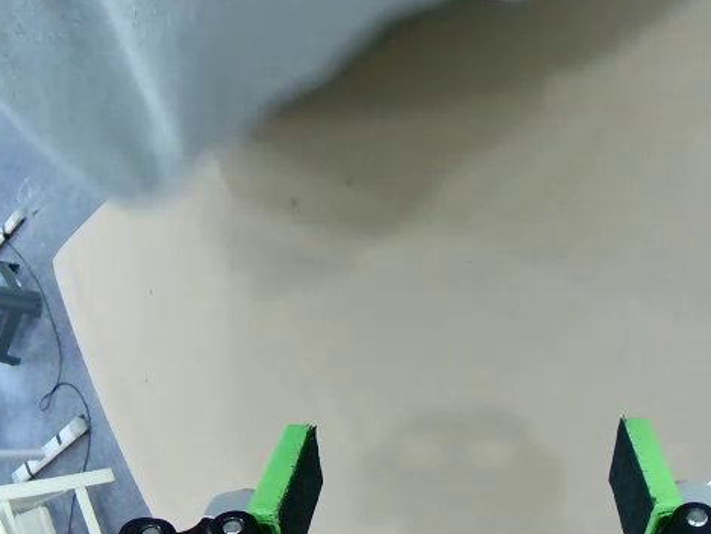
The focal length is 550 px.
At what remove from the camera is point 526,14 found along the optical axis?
0.47m

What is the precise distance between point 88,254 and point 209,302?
0.664 feet

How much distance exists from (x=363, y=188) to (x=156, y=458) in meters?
0.35

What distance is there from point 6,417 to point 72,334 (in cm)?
54.5

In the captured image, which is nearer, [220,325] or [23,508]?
[220,325]

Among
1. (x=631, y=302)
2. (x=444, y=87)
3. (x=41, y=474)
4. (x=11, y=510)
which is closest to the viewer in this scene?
(x=631, y=302)

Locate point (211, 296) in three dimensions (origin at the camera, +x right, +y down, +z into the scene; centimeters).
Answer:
(-14.6, 3.0, 54.2)

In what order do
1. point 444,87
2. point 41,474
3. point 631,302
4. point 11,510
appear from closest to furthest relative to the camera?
point 631,302 < point 444,87 < point 11,510 < point 41,474

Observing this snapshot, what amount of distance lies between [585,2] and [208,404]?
54.4 centimetres

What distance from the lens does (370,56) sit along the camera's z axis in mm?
528

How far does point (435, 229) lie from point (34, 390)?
6.170ft

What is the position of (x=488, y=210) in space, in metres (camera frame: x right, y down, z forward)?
(0.114, -0.049, 0.458)

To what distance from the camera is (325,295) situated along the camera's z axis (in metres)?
0.50

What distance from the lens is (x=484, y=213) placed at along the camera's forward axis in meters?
0.46

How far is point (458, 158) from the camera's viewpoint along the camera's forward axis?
0.48m

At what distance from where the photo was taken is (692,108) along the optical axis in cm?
40.5

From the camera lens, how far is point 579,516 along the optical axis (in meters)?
0.38

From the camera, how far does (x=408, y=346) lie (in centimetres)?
46.2

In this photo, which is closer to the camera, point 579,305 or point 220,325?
point 579,305

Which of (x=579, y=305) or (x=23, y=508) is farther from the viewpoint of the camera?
(x=23, y=508)

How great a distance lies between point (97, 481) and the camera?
1523mm

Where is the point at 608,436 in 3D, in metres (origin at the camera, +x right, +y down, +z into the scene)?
(0.200, 0.135, 0.389)

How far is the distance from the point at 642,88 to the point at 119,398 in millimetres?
620
